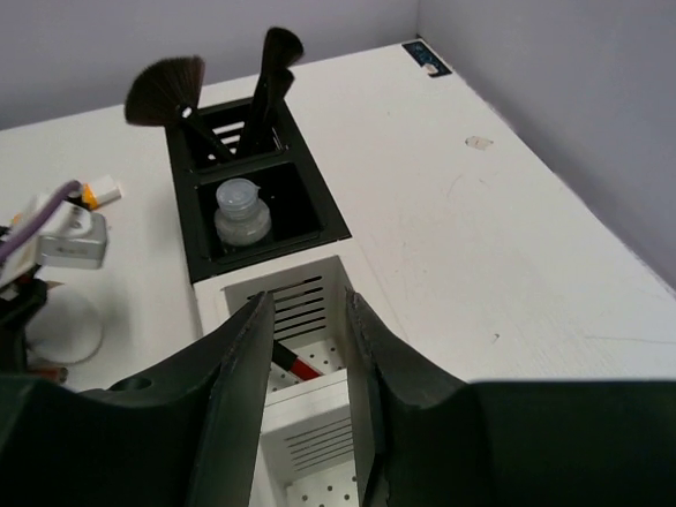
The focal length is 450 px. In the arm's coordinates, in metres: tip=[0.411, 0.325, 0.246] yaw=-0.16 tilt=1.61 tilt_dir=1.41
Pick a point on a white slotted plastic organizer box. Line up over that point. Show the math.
White slotted plastic organizer box: pixel (302, 477)
Spot straight below the gripper: (322, 422)
Error right in the picture ≈ -0.017 m
Error up in the picture ≈ 0.000 m
Picture right, in the arm's axes = (cos(yaw), sin(yaw)) = (cos(-0.16), sin(-0.16)) = (0.987, -0.159)
Picture up, in the arm's axes = (-sin(yaw), cos(yaw)) = (0.159, 0.987)
Move = error right × picture right + error up × picture up = -0.017 × (0.987, -0.159) + 0.000 × (0.159, 0.987) = (-0.017, 0.003) m
Goal = tip + move = (0.411, 0.325) + (-0.017, 0.003) = (0.394, 0.328) m
Distance to move = √((-0.017)² + 0.003²) = 0.017 m
Lined up to begin with (within 0.02 m)? 0.017 < 0.02, so yes
